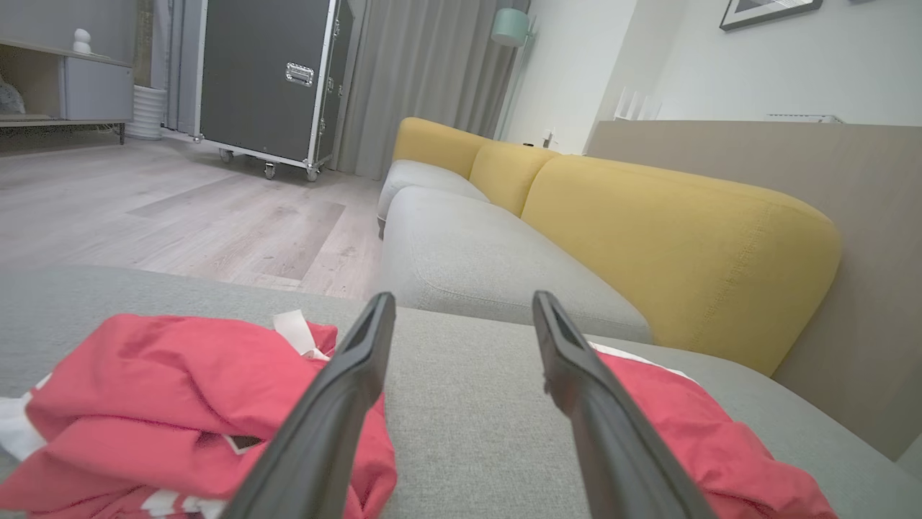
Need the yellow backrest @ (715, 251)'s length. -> 1.094 m
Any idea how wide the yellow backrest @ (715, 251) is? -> 0.409 m
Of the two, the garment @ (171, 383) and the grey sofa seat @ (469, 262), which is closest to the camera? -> The garment
